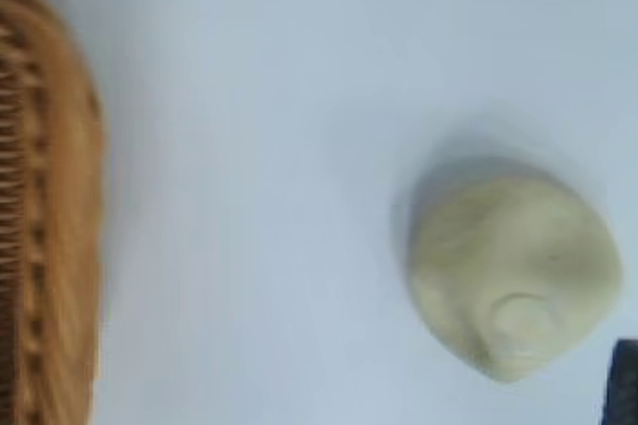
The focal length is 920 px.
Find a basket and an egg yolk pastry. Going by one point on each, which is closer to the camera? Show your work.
Basket: pixel (50, 192), depth: about 21.8 cm
Egg yolk pastry: pixel (514, 267), depth: about 25.7 cm
Depths: 21.8 < 25.7
Answer: basket
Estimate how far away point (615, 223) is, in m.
0.296
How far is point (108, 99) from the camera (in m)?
0.309
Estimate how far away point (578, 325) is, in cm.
26.1
